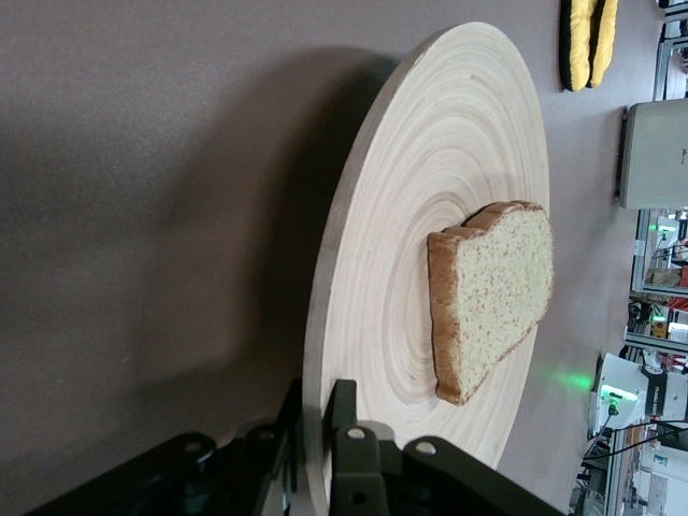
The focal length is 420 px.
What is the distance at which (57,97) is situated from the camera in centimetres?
11.3

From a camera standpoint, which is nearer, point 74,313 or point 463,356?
point 74,313

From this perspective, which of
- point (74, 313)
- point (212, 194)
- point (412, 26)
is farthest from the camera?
point (412, 26)

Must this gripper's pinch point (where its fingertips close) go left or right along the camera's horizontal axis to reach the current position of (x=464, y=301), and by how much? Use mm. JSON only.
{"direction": "right", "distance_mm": 81}

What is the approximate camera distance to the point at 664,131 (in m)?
0.92

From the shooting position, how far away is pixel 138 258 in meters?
0.14

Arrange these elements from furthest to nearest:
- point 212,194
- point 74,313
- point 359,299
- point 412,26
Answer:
point 412,26 > point 359,299 > point 212,194 > point 74,313

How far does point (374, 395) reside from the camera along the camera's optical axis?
20.7cm

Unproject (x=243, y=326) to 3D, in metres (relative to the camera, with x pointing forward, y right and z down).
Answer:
(0.171, -0.043, 0.026)

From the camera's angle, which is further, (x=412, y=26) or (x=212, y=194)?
(x=412, y=26)

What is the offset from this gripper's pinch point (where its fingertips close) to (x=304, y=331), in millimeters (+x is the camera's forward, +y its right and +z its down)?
(35, -10, -29)

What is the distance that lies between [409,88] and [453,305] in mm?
129

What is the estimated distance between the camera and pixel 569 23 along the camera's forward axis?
0.47 m

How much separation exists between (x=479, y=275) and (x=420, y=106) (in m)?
0.12

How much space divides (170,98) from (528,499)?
0.15 metres

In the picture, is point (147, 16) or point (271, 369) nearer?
point (147, 16)

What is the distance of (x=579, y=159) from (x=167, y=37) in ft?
2.19

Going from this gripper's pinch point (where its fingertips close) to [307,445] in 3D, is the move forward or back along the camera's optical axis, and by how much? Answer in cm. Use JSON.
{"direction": "back", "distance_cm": 2.9}

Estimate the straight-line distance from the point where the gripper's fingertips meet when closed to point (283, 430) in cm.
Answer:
4.6

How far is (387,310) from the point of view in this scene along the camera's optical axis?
0.706ft

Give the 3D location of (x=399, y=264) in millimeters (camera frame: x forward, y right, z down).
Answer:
(219, 27, 1)

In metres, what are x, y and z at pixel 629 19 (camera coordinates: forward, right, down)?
(0.886, 0.604, -0.520)

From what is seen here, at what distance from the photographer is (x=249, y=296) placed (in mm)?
172

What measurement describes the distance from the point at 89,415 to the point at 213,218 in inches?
2.96

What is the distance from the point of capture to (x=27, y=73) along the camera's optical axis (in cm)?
10.8

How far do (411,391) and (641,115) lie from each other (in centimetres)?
101.9

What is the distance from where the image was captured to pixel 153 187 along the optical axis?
0.446 feet
